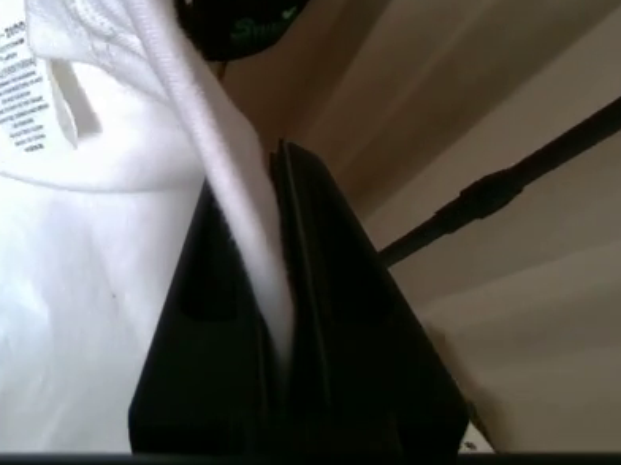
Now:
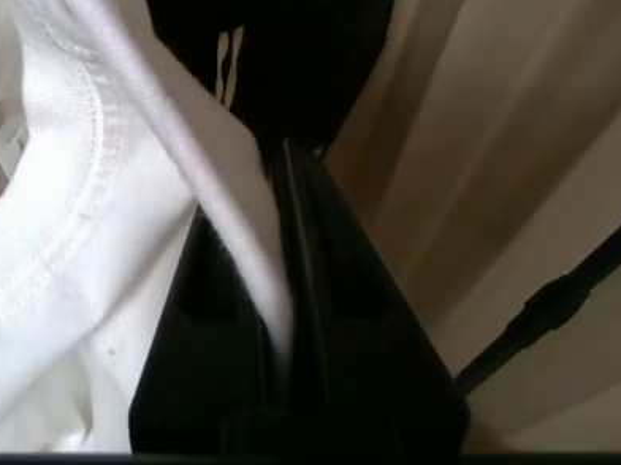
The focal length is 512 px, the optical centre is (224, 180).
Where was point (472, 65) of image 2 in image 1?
out of view
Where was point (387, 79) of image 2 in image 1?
out of view
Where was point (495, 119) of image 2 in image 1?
[472, 11]
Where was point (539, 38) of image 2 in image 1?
out of view
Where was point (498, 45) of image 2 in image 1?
out of view
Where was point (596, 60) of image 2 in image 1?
out of view
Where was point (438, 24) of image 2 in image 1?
out of view
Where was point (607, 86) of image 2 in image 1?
out of view
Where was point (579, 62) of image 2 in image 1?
out of view
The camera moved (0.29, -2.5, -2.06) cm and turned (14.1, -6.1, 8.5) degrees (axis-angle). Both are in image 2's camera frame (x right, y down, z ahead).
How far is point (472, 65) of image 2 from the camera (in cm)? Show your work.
In image 1: out of view, so can't triangulate
Depth by eye ≈ 63.5 cm
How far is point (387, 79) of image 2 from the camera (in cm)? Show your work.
In image 1: out of view, so can't triangulate
Depth by eye ≈ 72.1 cm
